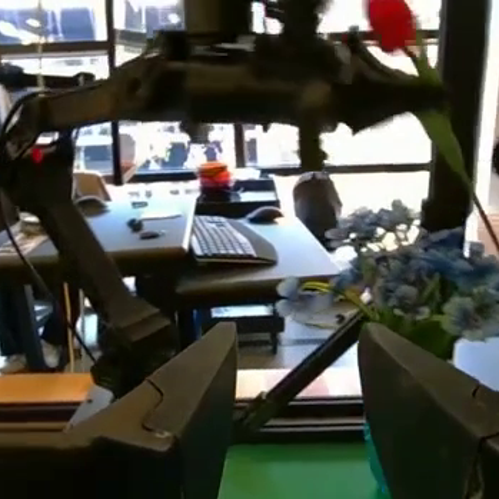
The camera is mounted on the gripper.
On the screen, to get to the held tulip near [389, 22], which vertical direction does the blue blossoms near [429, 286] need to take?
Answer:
Up
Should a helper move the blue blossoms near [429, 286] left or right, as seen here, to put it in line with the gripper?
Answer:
Left
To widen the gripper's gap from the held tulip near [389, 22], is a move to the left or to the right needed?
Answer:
Left
